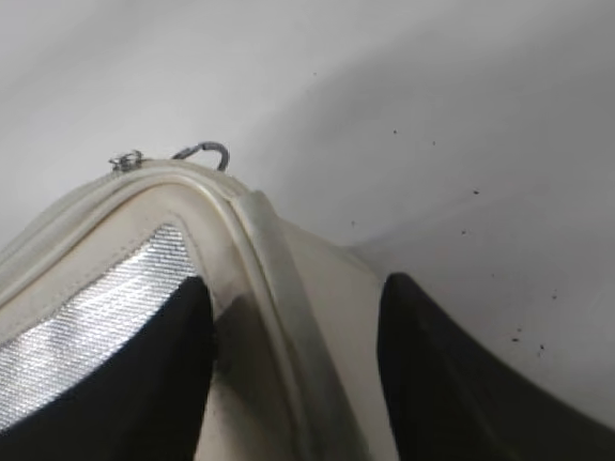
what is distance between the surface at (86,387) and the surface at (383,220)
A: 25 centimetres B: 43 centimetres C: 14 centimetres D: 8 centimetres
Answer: C
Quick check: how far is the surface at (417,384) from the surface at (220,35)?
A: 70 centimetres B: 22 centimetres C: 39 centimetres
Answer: B
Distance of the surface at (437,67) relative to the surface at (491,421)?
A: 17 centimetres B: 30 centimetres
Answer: A
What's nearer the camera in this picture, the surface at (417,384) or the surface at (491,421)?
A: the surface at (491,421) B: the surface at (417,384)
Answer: A
